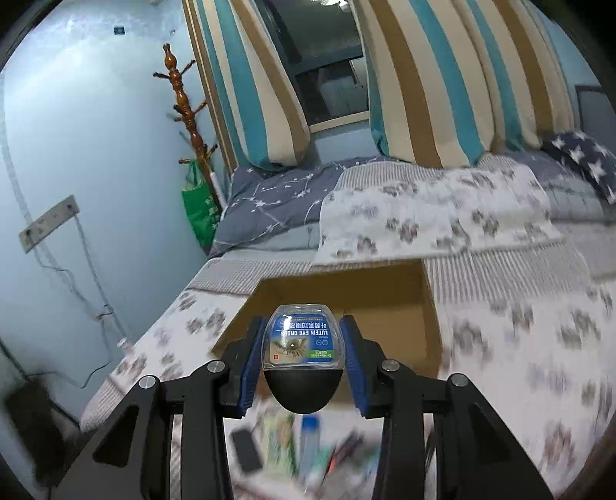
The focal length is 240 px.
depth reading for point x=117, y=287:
842 millimeters
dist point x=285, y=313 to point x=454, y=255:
562 millimeters
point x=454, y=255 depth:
506 millimeters
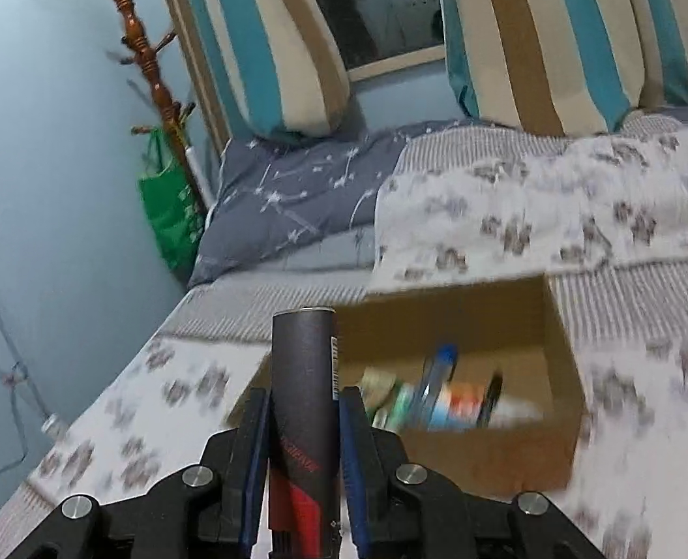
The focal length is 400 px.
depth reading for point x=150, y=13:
1086 millimeters
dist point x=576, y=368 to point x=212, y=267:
900 millimeters
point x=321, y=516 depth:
92 millimeters
